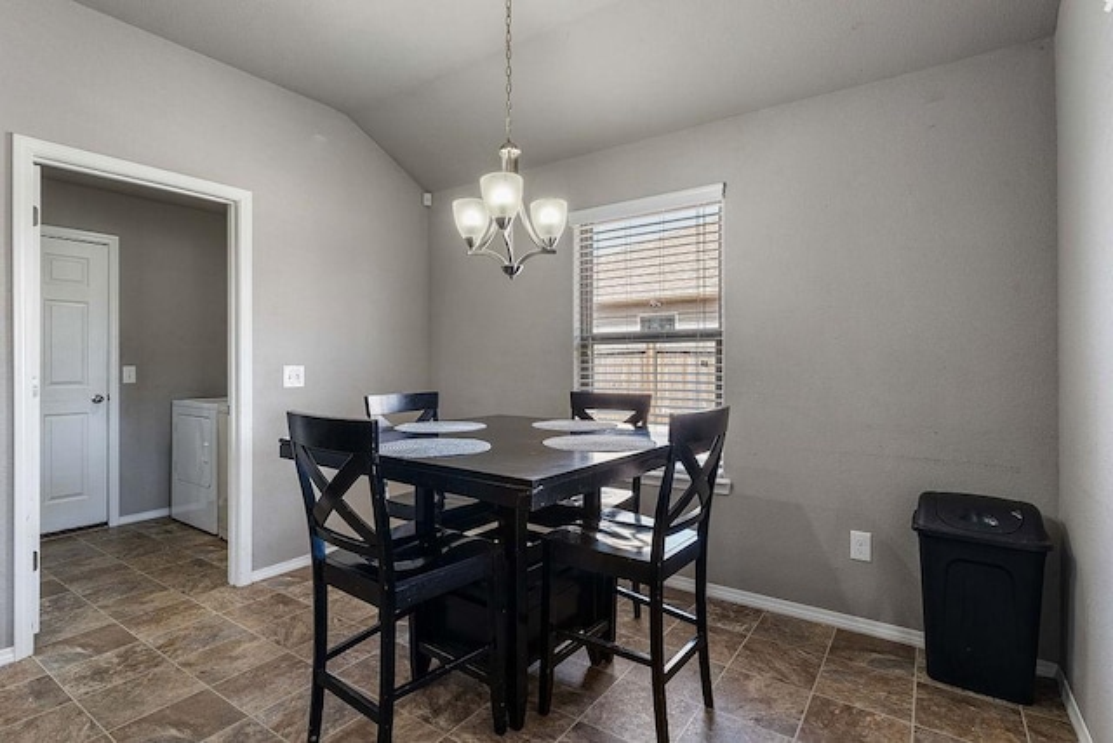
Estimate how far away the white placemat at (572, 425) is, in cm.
263.9
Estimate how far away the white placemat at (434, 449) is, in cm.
199.3
